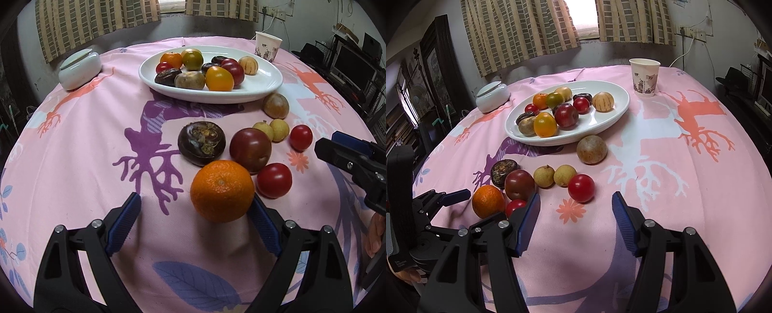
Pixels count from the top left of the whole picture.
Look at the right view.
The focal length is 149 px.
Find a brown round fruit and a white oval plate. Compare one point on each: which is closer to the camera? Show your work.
Brown round fruit: pixel (591, 149), depth ≈ 18.5 cm
White oval plate: pixel (617, 96), depth ≈ 28.5 cm
Comparison: 18.5 < 28.5
Closer: brown round fruit
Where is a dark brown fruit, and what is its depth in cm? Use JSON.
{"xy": [503, 172], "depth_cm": 18.6}
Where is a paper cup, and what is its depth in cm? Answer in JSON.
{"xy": [644, 77], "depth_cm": 25.9}
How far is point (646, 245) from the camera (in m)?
0.062
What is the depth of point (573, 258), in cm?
11.8
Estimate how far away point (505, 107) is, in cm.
42.8
